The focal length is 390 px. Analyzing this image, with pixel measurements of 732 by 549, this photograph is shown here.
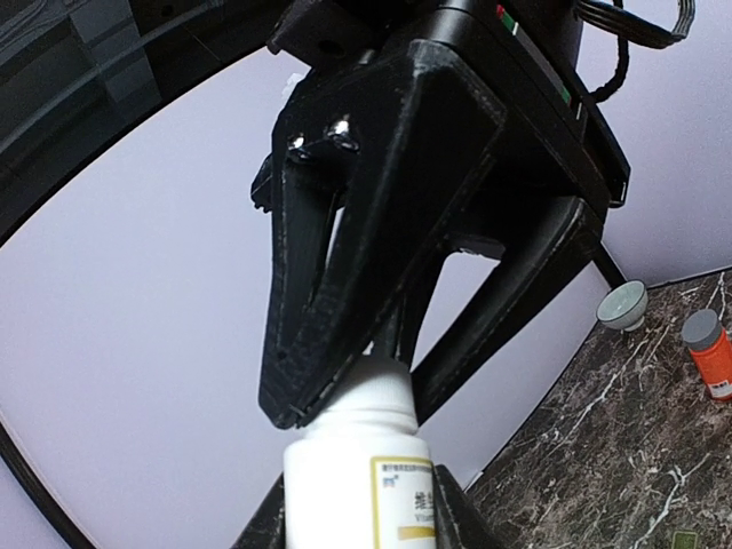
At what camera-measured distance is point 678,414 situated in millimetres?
368

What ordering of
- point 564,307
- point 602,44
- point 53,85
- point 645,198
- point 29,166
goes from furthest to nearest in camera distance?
point 29,166 → point 53,85 → point 564,307 → point 645,198 → point 602,44

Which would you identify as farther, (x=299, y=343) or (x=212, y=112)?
(x=212, y=112)

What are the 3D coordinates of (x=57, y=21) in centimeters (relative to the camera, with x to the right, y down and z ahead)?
(-173.5, -148.2, 147.0)

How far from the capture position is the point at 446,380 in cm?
9.5

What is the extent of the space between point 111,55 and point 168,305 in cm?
221.8

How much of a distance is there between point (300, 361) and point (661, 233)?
0.84m

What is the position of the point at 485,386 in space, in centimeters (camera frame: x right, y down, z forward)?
(24.2, 20.5, 69.1)

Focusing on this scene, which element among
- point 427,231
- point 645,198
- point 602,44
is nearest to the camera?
point 427,231

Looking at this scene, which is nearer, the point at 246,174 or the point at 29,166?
the point at 246,174

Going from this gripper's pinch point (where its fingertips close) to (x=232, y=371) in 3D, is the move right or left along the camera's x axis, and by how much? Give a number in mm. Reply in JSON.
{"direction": "left", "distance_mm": 208}

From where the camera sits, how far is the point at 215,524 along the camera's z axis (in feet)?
1.83

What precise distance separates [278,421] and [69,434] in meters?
0.72

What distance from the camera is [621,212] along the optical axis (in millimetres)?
686

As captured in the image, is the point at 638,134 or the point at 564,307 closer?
the point at 638,134

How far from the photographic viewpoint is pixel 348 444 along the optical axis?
69mm

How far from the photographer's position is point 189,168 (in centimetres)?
66.8

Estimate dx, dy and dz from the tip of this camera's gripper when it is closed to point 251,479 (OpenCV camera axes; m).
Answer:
(-0.181, 0.289, 0.495)

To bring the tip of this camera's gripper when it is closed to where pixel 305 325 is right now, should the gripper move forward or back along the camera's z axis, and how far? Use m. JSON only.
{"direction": "back", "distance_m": 0.017}

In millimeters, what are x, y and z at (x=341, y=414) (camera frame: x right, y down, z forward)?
(-3, 27, 74)

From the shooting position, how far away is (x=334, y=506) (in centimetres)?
6.3

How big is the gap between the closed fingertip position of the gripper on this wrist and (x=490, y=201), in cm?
8.5

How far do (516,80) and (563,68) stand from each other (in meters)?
0.02

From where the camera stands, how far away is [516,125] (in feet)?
0.23

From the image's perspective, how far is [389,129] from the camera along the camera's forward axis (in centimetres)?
6.2

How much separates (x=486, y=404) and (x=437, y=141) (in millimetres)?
712

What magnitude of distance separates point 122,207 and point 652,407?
926mm
